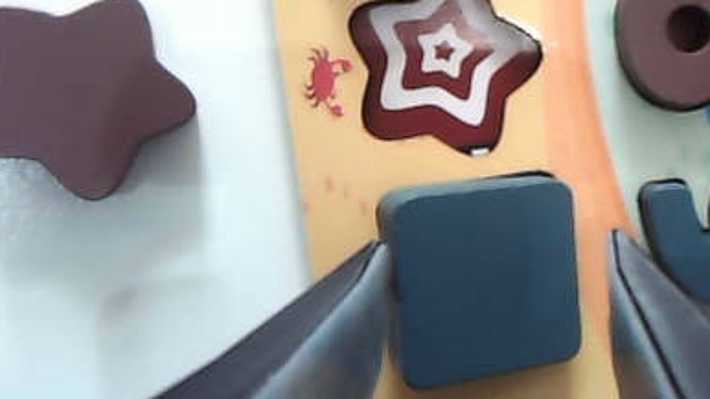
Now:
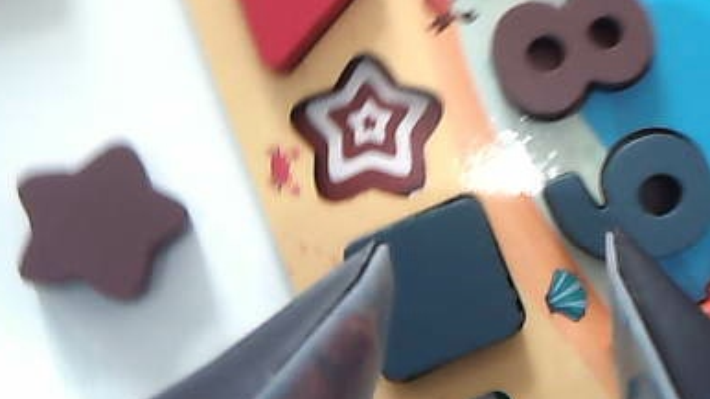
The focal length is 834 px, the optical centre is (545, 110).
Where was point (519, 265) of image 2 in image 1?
[588, 276]
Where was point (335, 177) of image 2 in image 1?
[388, 107]
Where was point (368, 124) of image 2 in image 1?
[442, 52]
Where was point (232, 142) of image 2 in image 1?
[268, 32]
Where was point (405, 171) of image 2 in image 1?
[475, 123]
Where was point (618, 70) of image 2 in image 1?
out of view
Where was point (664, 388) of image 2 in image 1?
on the gripper
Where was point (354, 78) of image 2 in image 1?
out of view
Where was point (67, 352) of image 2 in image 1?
[1, 243]
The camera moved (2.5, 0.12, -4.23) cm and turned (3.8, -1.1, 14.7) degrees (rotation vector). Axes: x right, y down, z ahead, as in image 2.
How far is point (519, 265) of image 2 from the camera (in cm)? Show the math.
Same point in image 1: (588, 276)
Lens distortion: small
Without the rotation = (588, 276) rotated by (-3.8, 1.1, -14.7) degrees = (653, 315)
Disparity in x = 653 - 519 = 134 px
Pixels from centre = 653 - 545 = 108 px
Depth = (focal length * move right - pixels from centre * move ahead) / disparity = (834 * 2.5 - 108 * (-4.23)) / 134 = (2085 - (-456.84)) / 134 = 2541.84 / 134 = 19.0 cm
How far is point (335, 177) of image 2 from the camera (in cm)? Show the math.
Same point in image 1: (388, 107)
Lens distortion: small
Without the rotation = (388, 107) rotated by (-3.8, 1.1, -14.7) degrees = (415, 200)
Disparity in x = 415 - 335 = 80 px
Pixels from centre = 415 - 545 = -130 px
Depth = (focal length * move right - pixels from centre * move ahead) / disparity = (834 * 2.5 - (-130) * (-4.23)) / 80 = (2085 - 549.9) / 80 = 1535.1 / 80 = 19.2 cm
